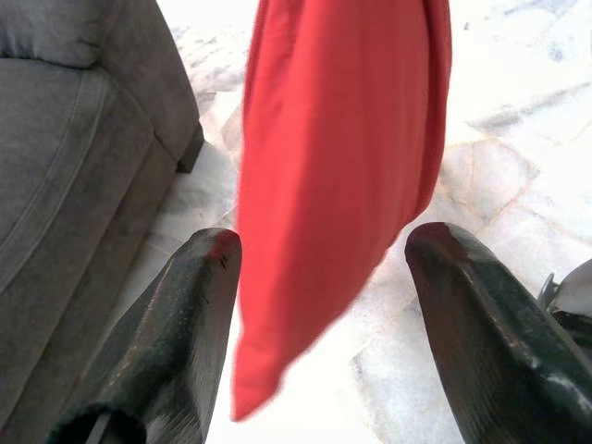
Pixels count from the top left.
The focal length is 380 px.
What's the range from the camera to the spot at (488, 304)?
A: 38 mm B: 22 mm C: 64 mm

C

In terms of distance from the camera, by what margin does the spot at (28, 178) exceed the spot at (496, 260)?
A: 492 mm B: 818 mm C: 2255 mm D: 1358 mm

A

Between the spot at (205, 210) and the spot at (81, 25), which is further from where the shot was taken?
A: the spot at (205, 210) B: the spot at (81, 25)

A

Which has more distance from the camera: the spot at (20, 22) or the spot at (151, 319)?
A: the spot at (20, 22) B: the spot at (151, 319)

A

